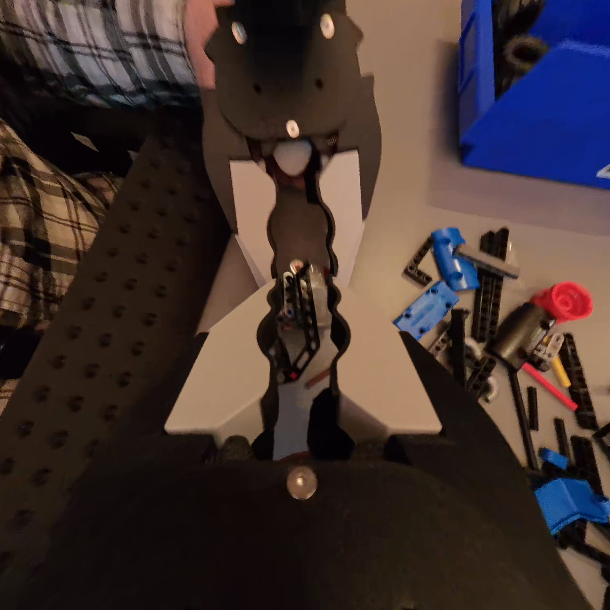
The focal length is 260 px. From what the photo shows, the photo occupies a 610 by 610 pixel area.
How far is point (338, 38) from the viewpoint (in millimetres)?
123

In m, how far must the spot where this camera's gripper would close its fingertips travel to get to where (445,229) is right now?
0.15

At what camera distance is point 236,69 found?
12.4cm

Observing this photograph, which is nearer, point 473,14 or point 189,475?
point 189,475

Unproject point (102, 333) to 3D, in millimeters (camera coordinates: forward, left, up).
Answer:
(181, 143, -20)

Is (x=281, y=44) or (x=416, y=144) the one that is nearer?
(x=281, y=44)

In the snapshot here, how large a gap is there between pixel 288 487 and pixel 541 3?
445 mm

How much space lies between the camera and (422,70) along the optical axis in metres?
0.29

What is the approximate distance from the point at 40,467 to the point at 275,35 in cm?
27.4

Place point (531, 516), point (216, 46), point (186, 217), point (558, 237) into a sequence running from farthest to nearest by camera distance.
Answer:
point (558, 237)
point (186, 217)
point (216, 46)
point (531, 516)

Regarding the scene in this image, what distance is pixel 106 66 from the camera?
200 millimetres

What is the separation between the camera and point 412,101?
275 mm

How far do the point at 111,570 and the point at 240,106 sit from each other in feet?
0.56

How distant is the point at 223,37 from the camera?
119mm

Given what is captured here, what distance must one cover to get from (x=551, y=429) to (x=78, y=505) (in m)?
0.27

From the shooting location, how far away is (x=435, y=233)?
222 mm

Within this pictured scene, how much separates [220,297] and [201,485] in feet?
0.57

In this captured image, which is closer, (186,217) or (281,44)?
(281,44)

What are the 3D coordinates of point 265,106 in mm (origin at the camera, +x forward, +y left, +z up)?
(132, 20, 102)

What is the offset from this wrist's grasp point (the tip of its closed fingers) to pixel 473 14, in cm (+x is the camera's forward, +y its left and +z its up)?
(9.0, -15.9, 26.1)

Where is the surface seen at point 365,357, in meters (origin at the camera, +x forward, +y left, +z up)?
(0.083, -0.020, -0.017)

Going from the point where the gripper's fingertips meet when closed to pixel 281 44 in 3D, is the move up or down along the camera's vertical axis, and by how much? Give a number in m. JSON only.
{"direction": "up", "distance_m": 0.109}

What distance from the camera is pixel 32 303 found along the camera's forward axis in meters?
0.18

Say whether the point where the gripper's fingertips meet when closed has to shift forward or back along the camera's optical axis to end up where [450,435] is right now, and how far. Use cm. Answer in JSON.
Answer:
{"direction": "back", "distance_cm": 9.1}

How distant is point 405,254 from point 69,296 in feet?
0.88

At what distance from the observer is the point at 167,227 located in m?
0.20

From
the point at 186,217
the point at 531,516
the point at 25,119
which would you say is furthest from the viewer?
the point at 25,119
